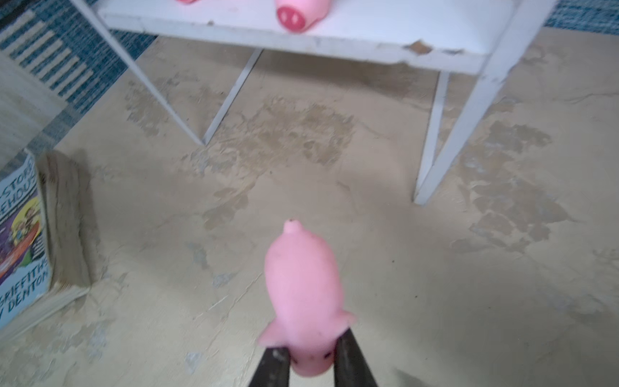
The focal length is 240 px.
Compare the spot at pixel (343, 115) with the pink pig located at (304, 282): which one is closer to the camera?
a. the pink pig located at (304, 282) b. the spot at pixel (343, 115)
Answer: a. the pink pig located at (304, 282)
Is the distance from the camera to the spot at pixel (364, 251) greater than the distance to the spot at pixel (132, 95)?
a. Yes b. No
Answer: b. No
